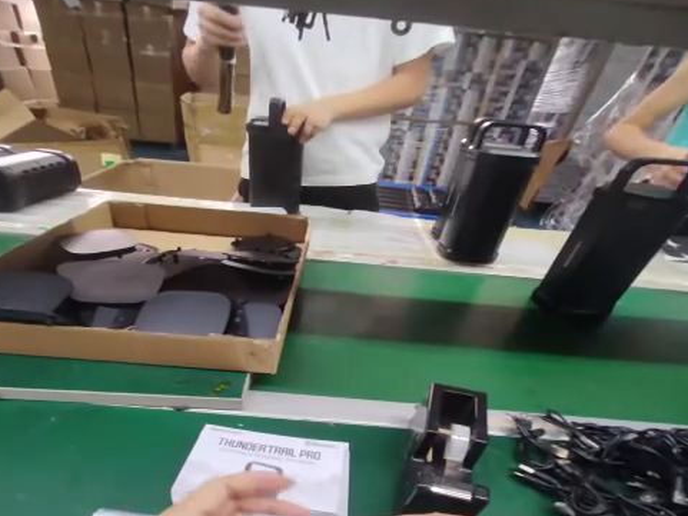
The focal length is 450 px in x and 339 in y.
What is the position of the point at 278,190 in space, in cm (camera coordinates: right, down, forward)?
(-12.7, -16.3, 93.1)

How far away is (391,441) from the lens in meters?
0.369

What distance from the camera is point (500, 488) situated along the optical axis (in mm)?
333

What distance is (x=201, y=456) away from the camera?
312mm

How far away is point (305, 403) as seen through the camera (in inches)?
16.75

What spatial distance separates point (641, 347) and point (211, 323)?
0.718m

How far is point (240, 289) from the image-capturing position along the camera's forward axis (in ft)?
1.620

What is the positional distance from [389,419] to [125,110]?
4990mm

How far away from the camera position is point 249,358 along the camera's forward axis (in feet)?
1.337

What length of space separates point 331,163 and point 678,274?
74.6 centimetres

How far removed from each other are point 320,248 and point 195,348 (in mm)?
476

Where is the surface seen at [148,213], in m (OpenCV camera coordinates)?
(-0.327, -0.094, 0.785)

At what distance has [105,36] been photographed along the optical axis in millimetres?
3994

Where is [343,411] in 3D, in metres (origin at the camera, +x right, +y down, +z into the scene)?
(0.000, 0.198, 0.410)

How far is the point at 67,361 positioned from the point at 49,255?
0.235 m

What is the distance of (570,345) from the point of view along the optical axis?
74.3 centimetres

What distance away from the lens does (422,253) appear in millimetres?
872
